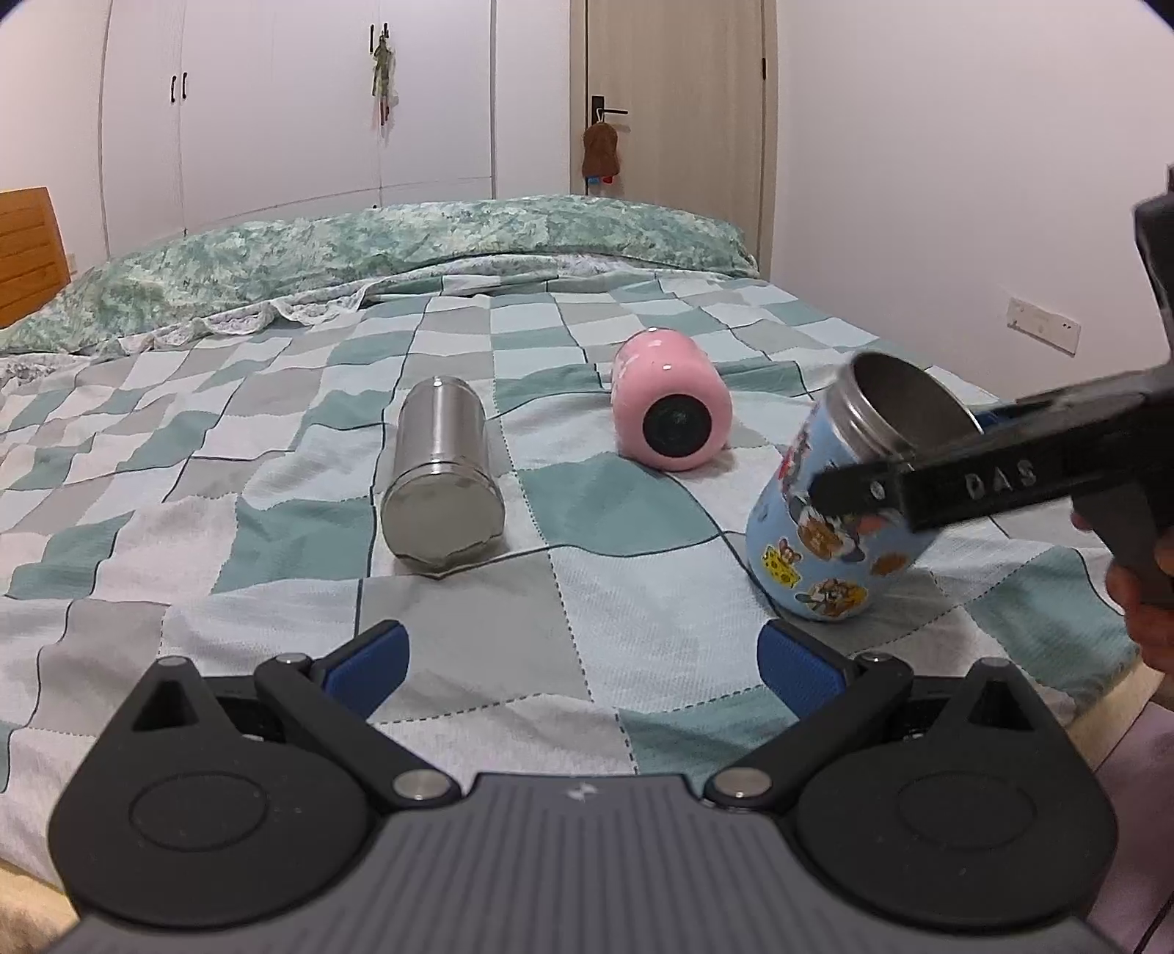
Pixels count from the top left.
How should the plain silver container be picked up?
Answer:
Close the jaws around its sides with a steady grip, since its smooth metal surface could slip or roll.
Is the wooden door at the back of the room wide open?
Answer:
No, it's closed.
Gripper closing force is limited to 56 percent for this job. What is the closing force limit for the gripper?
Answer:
56 percent
Which would the camera see as farther away: the steel cup seen at <442, 485> or the door seen at <676, 96>?
Answer:
The door
The blue cartoon-sticker cup seen at <825, 565> — depth? Measure in cm.
Answer:
21.9 centimetres
Please estimate how far the door seen at <676, 96> lies from the pink cup seen at <672, 412>. Measure in cm.
Answer:
220.0 centimetres
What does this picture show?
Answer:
A bedroom seen from behind a gripper, with a silver container, a pink container and a blue sticker-covered cup on a checked bed cover, and a second gripper reaching in from the right.
